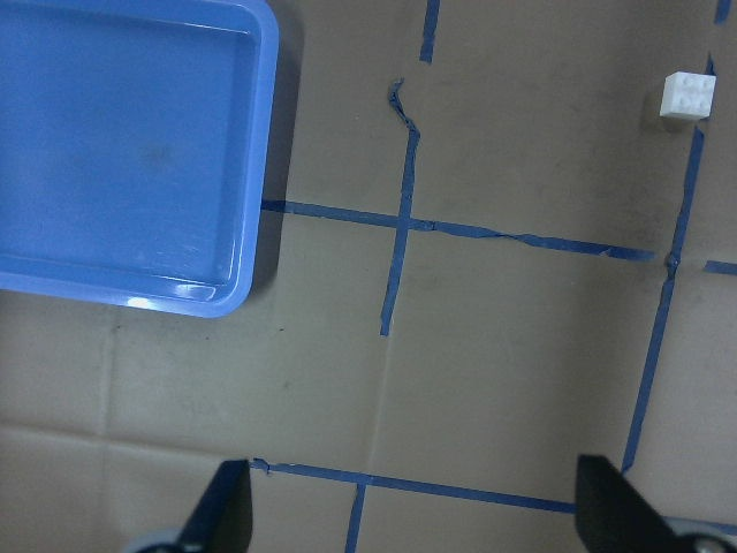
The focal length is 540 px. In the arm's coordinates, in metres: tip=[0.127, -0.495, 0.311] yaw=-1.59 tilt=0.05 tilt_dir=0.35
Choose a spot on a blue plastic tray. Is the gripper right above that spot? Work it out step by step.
Blue plastic tray: pixel (136, 100)
Going straight down, the gripper lands at: (391, 316)
Gap right in the picture: about -0.215 m
Gap up in the picture: about 0.192 m
Picture right, in the arm's axes = (cos(yaw), sin(yaw)) = (cos(-1.59), sin(-1.59)) = (-0.019, -1.000)
Picture up, in the arm's axes = (-sin(yaw), cos(yaw)) = (1.000, -0.019)
Move = gap right * picture right + gap up * picture up = -0.215 * (-0.019, -1.000) + 0.192 * (1.000, -0.019) = (0.196, 0.211) m
Goal = tip + move = (0.127, -0.495) + (0.196, 0.211) = (0.323, -0.284) m
Length of the move = sqrt(0.196^2 + 0.211^2) = 0.288 m
Lined up (within 0.02 m)? 0.288 >= 0.02, so no
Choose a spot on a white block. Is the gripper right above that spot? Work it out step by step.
White block: pixel (689, 91)
Going straight down, the gripper lands at: (391, 316)
Gap right in the picture: about 0.242 m
Gap up in the picture: about 0.183 m
Picture right, in the arm's axes = (cos(yaw), sin(yaw)) = (cos(-1.59), sin(-1.59)) = (-0.019, -1.000)
Picture up, in the arm's axes = (-sin(yaw), cos(yaw)) = (1.000, -0.019)
Move = gap right * picture right + gap up * picture up = 0.242 * (-0.019, -1.000) + 0.183 * (1.000, -0.019) = (0.178, -0.245) m
Goal = tip + move = (0.127, -0.495) + (0.178, -0.245) = (0.305, -0.740) m
Length of the move = sqrt(0.178^2 + (-0.245)^2) = 0.303 m
Lined up (within 0.02 m)? 0.303 >= 0.02, so no
